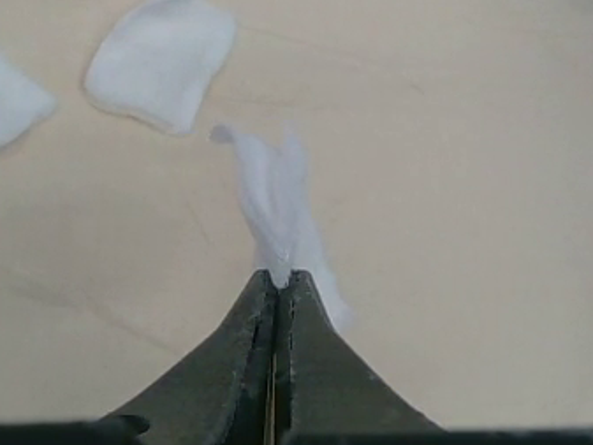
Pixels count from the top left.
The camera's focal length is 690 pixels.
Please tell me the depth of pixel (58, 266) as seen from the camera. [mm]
267
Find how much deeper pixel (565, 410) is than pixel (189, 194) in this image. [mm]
58
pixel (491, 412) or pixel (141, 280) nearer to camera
pixel (141, 280)
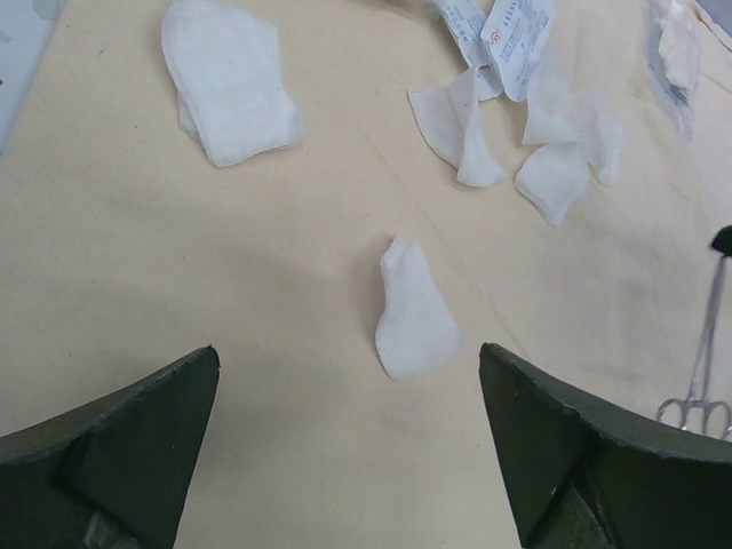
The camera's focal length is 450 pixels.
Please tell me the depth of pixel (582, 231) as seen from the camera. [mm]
322
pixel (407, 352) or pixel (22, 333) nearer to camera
pixel (22, 333)
